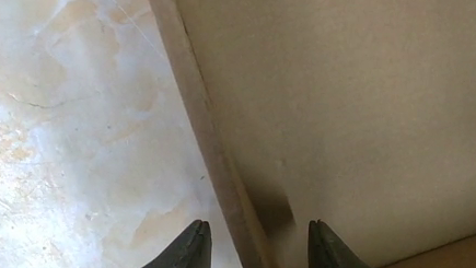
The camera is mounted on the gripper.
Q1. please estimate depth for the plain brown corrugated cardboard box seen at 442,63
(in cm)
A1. I'd estimate 14.8 cm.

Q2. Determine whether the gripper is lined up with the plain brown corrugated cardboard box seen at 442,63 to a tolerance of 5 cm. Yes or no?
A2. No.

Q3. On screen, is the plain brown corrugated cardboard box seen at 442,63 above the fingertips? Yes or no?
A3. Yes.

